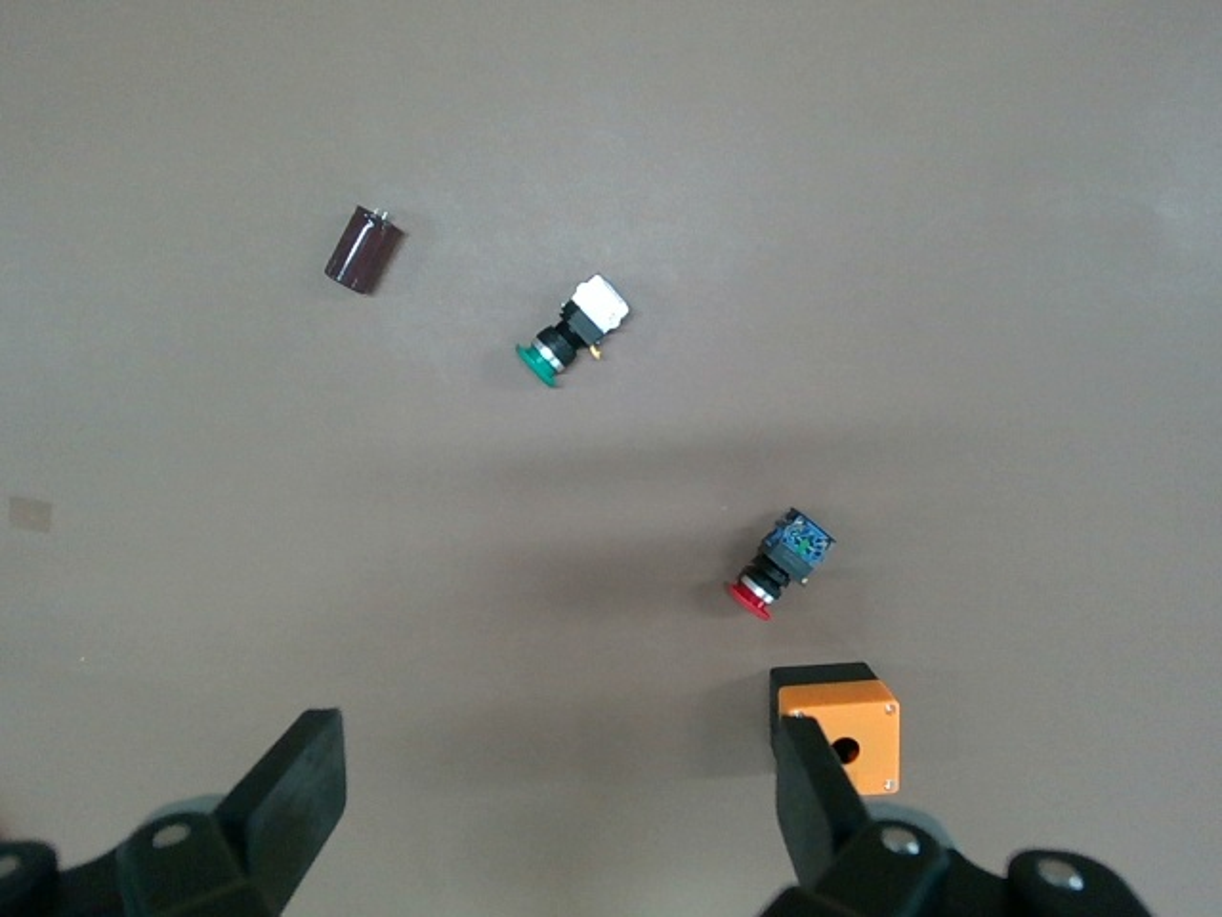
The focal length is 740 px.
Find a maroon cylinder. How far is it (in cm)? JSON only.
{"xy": [363, 253], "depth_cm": 48.7}
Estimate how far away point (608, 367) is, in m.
0.525
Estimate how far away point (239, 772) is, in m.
0.579
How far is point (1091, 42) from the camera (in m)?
0.491
